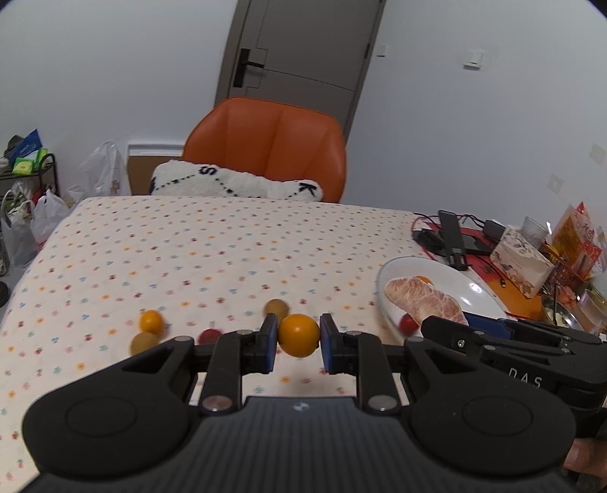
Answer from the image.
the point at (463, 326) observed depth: 15.8 centimetres.
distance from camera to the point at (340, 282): 35.4 centimetres.
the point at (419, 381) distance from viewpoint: 7.4 centimetres.
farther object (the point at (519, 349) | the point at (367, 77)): The point at (367, 77).
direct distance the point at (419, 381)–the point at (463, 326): 11.0 centimetres.
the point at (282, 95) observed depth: 147.5 centimetres.
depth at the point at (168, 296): 26.6 centimetres.
